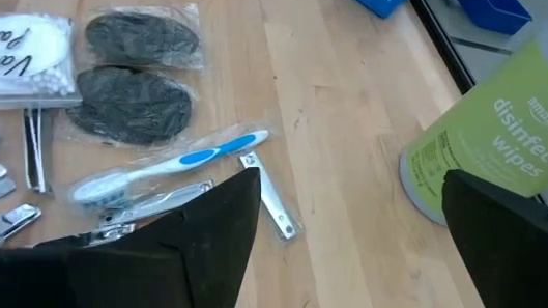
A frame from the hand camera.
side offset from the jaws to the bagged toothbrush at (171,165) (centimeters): 12 to the left
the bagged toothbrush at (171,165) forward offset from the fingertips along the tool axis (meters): 0.14
